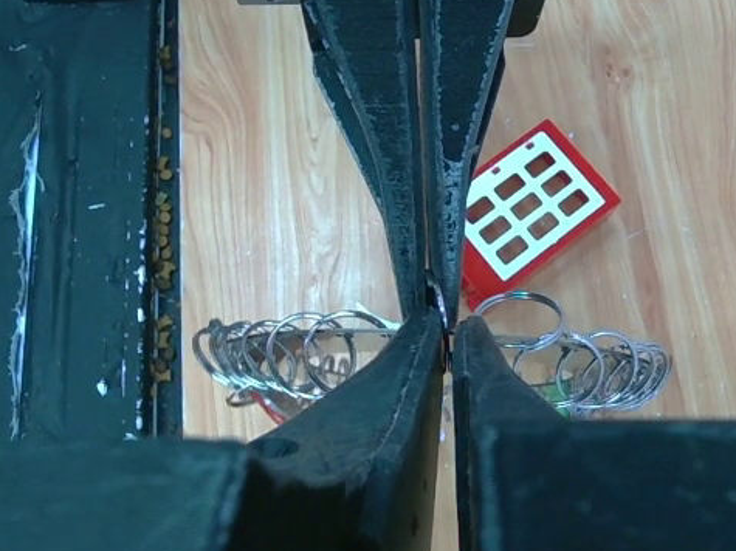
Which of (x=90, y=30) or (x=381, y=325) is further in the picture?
(x=90, y=30)

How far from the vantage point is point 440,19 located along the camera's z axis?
0.117 metres

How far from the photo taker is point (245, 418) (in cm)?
37.6

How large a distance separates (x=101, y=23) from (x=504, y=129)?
0.262 meters

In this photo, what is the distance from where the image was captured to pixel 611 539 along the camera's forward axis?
0.097ft

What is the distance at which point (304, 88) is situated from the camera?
0.419 metres

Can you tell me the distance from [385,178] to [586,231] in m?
0.245

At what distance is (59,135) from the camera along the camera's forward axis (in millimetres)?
425

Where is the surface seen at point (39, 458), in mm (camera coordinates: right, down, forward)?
(-16, 9, 37)

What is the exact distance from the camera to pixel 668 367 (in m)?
0.355

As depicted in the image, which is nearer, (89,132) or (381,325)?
(381,325)

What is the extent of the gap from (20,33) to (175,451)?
1.583ft

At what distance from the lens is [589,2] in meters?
0.414

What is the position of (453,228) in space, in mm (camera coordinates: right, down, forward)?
(18, -10, 139)

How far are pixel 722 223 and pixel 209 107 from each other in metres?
0.320

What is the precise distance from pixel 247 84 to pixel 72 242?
0.137 meters

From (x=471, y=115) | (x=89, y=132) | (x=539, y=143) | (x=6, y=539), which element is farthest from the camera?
(x=89, y=132)

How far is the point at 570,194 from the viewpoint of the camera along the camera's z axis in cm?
35.1

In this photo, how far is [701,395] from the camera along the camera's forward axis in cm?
35.0

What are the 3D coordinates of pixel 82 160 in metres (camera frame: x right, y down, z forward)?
(-0.166, -0.069, 0.421)

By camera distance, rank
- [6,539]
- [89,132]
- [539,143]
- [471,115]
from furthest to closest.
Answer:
[89,132]
[539,143]
[471,115]
[6,539]

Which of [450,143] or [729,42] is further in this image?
[729,42]

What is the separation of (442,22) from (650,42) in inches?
13.76
